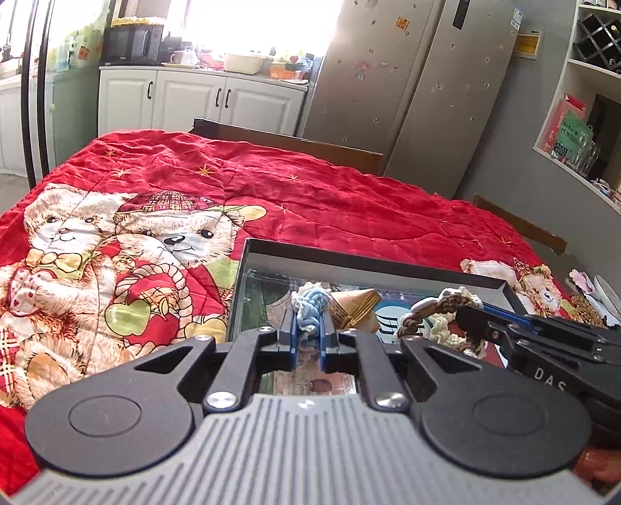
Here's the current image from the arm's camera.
| pixel (180, 82) depth | 1362 millimeters |
| camera-to-pixel (221, 213) distance | 323 millimeters |
| estimated depth of pixel (270, 209) | 359 millimeters |
| pixel (92, 79) to pixel (207, 147) depth separation | 846 millimeters |
| viewer distance to pixel (221, 70) | 1439 millimeters |
| dist pixel (270, 209) to pixel (180, 82) | 1520 millimeters |
